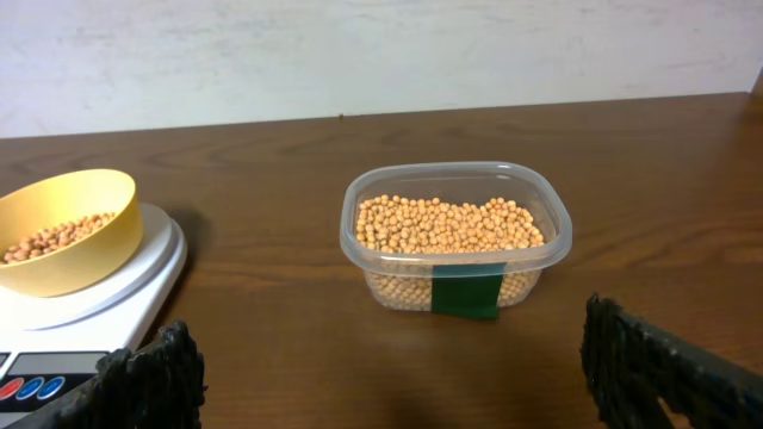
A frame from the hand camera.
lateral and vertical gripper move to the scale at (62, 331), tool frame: 22.8 cm left, 12.2 cm down
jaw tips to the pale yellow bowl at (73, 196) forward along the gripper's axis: 23.8 cm
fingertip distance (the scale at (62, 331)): 29.5 cm
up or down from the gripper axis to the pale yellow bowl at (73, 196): down
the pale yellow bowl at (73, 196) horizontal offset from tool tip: 26.9 cm left
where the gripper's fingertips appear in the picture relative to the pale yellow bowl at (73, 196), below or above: below
